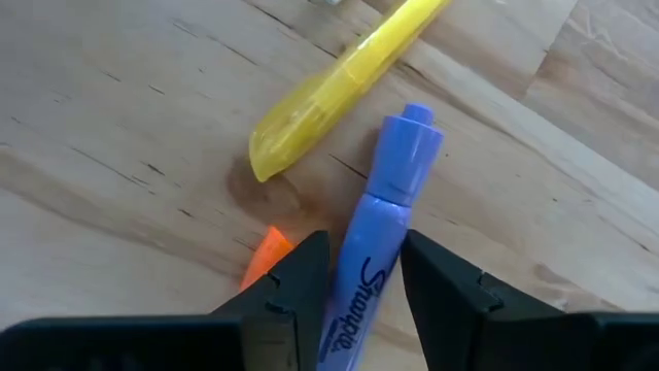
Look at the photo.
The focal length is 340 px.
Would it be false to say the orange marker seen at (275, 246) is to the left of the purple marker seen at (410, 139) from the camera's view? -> No
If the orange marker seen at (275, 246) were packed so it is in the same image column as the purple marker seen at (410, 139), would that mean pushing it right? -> Yes
